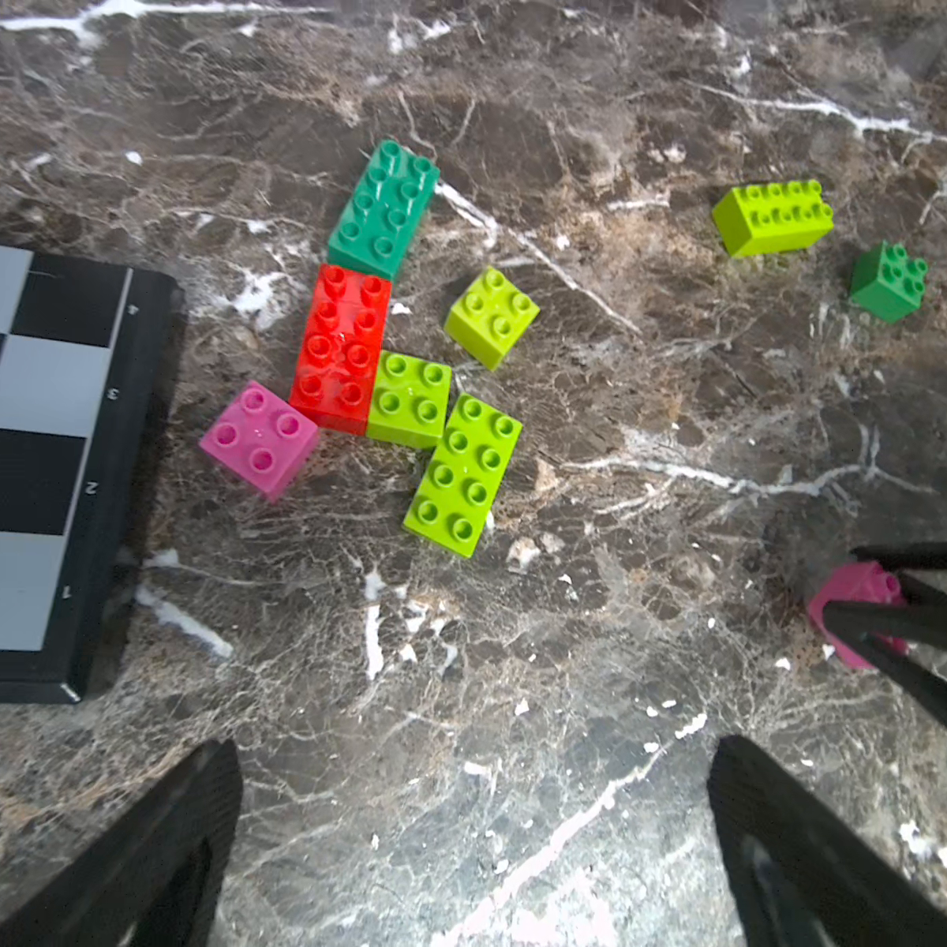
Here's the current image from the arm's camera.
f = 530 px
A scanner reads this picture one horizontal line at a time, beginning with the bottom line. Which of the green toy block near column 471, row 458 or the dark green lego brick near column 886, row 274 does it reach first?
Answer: the green toy block
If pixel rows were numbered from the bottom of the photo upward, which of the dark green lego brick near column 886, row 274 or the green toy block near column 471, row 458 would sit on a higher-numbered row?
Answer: the dark green lego brick
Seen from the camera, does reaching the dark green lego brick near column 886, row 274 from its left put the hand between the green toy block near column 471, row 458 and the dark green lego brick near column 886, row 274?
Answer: yes
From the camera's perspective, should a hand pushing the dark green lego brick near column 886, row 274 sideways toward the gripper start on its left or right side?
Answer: right
